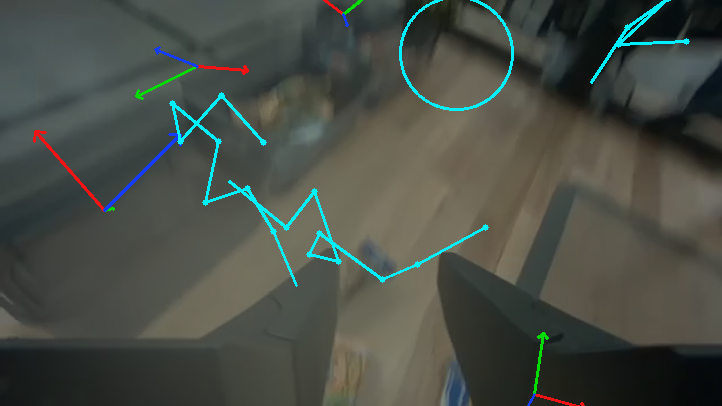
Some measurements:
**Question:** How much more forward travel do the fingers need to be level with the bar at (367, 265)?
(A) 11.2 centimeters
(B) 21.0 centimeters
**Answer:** B

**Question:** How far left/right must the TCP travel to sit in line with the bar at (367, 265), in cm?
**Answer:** Left: 0.8 centimeters

